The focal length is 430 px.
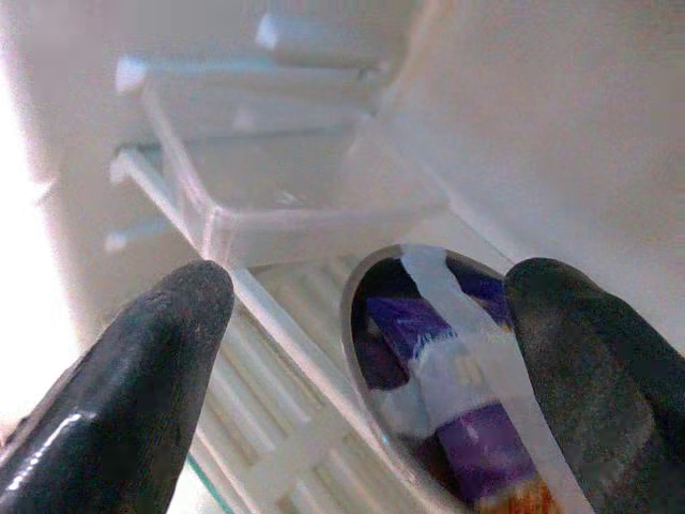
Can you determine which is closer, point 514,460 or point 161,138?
point 514,460

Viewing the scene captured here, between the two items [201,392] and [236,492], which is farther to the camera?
[236,492]

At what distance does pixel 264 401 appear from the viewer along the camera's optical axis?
1.115 feet

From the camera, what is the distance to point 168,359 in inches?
2.62

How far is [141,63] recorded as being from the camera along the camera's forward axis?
8.69 inches

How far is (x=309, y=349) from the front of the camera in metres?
0.191

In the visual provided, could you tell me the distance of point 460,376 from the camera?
0.583 feet

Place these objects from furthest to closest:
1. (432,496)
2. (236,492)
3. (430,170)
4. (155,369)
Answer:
1. (430,170)
2. (236,492)
3. (432,496)
4. (155,369)

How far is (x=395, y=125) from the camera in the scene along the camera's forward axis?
0.403m

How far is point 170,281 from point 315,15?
252 mm

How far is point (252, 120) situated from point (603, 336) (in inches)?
10.69

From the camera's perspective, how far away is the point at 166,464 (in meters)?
0.069

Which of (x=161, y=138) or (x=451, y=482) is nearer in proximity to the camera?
(x=451, y=482)

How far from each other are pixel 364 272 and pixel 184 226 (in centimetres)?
9.2

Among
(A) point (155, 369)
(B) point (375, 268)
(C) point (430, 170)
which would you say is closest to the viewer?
(A) point (155, 369)

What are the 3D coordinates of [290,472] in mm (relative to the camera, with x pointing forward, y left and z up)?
(311, 35, -159)

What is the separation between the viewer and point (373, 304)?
19.9 centimetres

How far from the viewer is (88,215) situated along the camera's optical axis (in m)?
0.270

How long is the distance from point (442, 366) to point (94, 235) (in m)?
0.238

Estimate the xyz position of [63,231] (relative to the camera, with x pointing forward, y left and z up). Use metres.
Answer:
(0.267, 0.170, 0.012)

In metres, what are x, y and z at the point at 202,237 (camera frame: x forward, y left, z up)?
(0.195, 0.061, 0.007)

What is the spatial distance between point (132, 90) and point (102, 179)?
60 mm

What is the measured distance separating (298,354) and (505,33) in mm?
294
